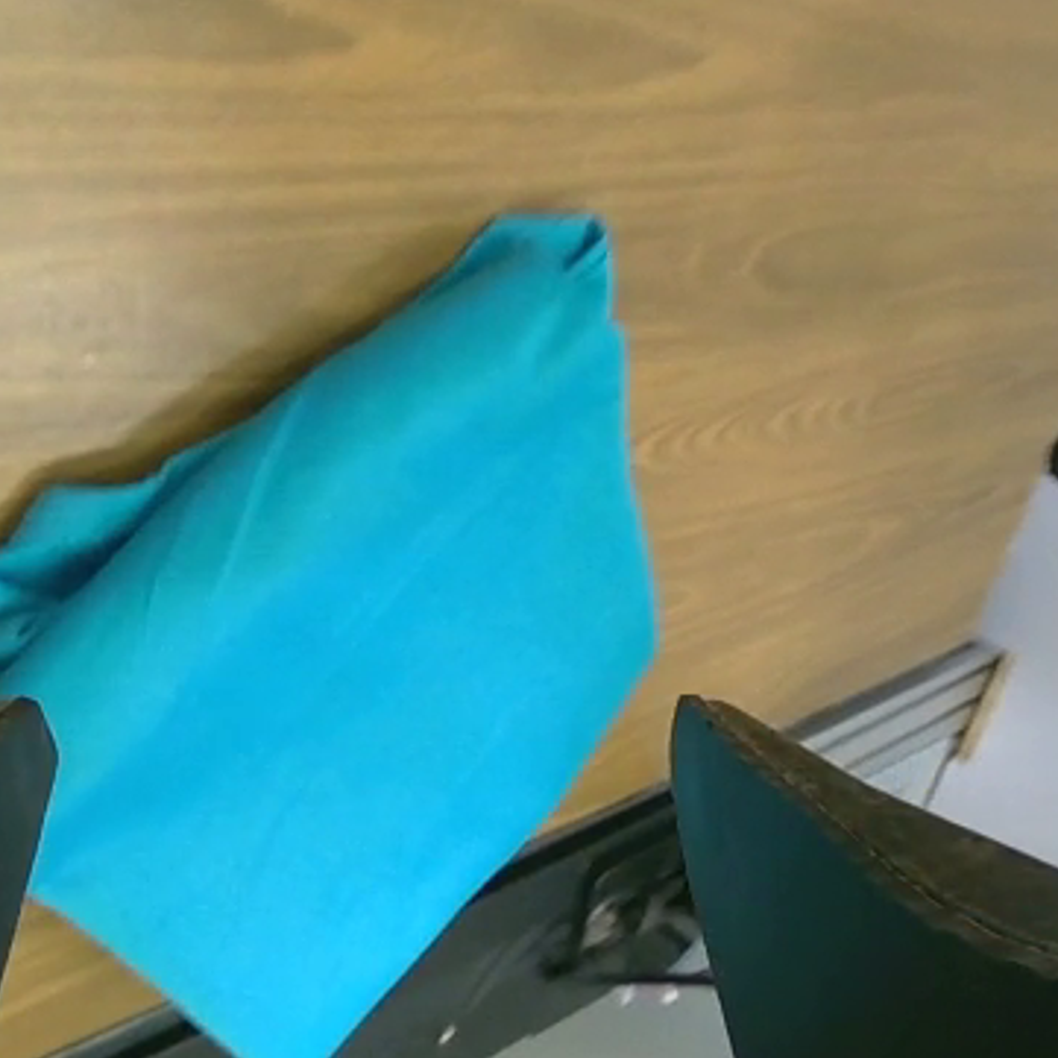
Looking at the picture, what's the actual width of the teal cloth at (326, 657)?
Close to 0.223 meters.
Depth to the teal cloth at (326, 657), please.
It's 0.312 meters away.
